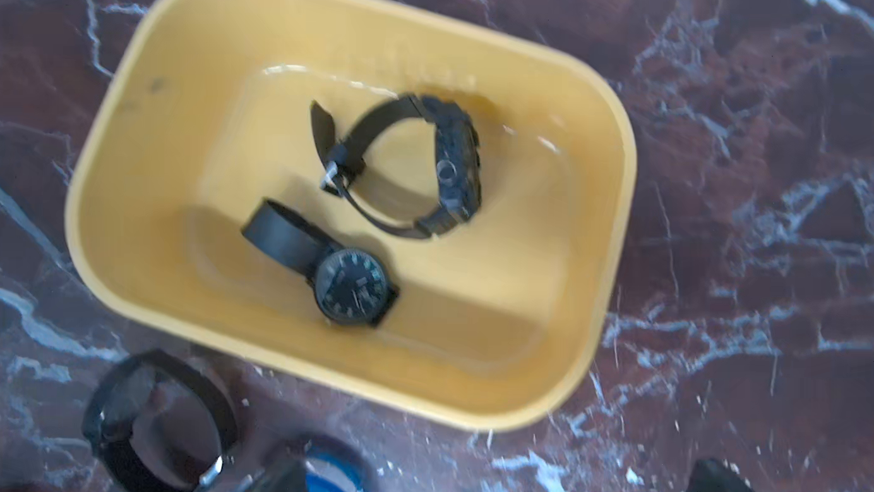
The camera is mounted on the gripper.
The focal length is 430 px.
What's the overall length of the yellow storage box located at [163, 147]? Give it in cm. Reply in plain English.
At its longest, the yellow storage box located at [163, 147] measures roughly 24.8 cm.

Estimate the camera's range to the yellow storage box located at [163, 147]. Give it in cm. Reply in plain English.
The z-distance from the camera to the yellow storage box located at [163, 147] is 22.8 cm.

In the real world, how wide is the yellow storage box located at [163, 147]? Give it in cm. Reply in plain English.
Width-wise, the yellow storage box located at [163, 147] comes in at 16.5 cm.

